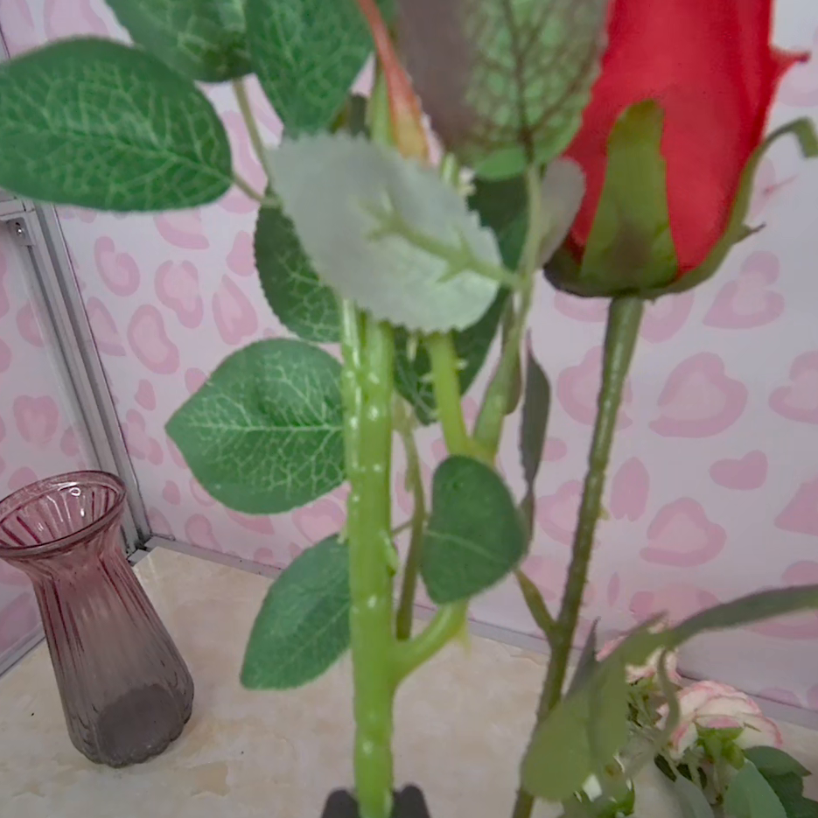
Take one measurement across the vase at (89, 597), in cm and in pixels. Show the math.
Real span ≈ 22.7 cm
Edge pixels: (36, 482), (160, 751)
Apparent span = √((160 - 36)² + (751 - 482)²) = 296 px
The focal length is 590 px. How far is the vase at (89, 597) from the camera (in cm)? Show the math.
Distance from the camera = focal length · real span / apparent span = 590 · 22.7 / 296 = 45.2 cm
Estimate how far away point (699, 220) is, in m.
0.107
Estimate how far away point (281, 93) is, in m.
0.078
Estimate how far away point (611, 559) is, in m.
0.520
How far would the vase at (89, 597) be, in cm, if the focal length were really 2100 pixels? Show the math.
Distance from the camera = focal length · real span / apparent span = 2100 · 22.7 / 296 = 161.0 cm
